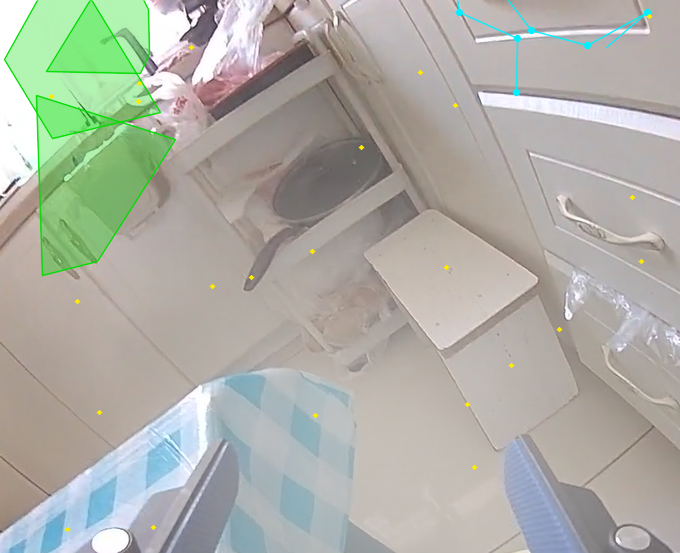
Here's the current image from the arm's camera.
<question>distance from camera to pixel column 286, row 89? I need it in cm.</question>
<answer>~83 cm</answer>
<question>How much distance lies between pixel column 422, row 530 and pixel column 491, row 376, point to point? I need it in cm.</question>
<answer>~28 cm</answer>
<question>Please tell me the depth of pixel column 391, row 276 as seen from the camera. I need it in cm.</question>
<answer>~81 cm</answer>
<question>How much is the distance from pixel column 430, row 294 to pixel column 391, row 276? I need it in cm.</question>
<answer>~11 cm</answer>
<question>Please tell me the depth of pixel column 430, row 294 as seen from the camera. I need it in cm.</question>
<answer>~71 cm</answer>
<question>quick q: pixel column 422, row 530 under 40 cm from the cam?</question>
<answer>Nope</answer>
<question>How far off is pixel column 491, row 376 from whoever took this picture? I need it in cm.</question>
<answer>~67 cm</answer>
